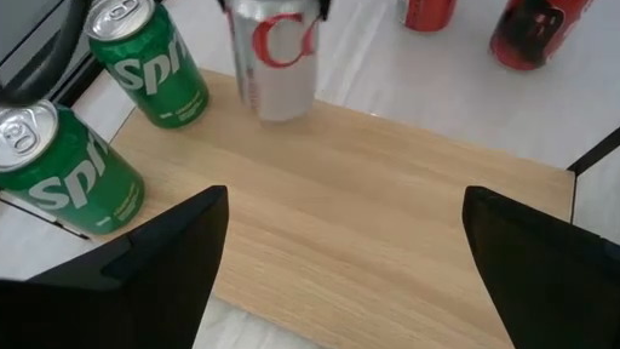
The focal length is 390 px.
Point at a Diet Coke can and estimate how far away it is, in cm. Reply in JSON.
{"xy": [273, 5], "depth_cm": 24.8}
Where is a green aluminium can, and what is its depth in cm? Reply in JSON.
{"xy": [46, 159], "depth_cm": 24.2}
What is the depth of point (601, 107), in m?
0.406
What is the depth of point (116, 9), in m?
0.297
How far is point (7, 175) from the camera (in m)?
0.238
